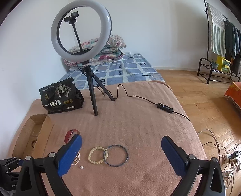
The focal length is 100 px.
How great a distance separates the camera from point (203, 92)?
3.120ft

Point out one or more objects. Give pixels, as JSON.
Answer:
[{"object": "bangle", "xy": [116, 155]}, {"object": "bead bracelet", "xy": [97, 155]}]

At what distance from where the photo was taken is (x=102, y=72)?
862mm

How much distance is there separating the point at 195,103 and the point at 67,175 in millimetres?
1167

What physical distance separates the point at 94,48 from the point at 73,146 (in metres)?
0.304

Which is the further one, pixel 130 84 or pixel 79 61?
pixel 130 84

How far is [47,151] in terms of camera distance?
255mm

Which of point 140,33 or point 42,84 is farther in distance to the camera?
point 140,33

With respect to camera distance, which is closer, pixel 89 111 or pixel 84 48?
pixel 89 111

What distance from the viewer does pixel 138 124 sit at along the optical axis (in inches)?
12.96

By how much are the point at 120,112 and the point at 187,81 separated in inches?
53.06

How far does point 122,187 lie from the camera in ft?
0.545

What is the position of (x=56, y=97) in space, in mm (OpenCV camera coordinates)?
(-323, -12, 420)

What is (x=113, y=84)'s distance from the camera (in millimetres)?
630

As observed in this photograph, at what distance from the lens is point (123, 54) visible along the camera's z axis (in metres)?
1.051

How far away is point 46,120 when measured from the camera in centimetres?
31.8

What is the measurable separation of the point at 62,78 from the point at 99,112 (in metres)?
0.846

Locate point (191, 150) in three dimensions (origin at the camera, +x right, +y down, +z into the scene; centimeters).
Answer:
(22.4, 15.7, 20.9)
